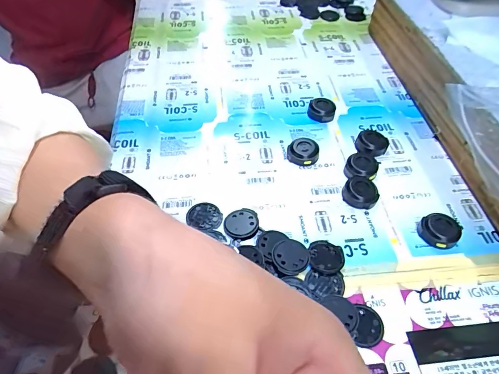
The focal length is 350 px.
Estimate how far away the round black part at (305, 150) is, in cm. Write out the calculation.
Edge pixels: (286, 152), (319, 152)
Real size: about 3.2 cm
Size in pixels = 319 - 286 = 33 px
Depth = focal length * real size / size in pixels = 350 * 3.2 / 33 = 33.9 cm
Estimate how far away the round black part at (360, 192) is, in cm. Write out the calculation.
Edge pixels: (341, 194), (379, 194)
Real size: about 3.4 cm
Size in pixels = 379 - 341 = 38 px
Depth = focal length * real size / size in pixels = 350 * 3.4 / 38 = 31.3 cm
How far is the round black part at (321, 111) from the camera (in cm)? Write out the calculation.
Edge pixels: (307, 109), (336, 109)
Real size: about 3.1 cm
Size in pixels = 336 - 307 = 29 px
Depth = focal length * real size / size in pixels = 350 * 3.1 / 29 = 37.4 cm
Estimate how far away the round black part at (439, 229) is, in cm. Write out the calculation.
Edge pixels: (416, 231), (462, 231)
Real size: about 3.8 cm
Size in pixels = 462 - 416 = 46 px
Depth = focal length * real size / size in pixels = 350 * 3.8 / 46 = 28.9 cm
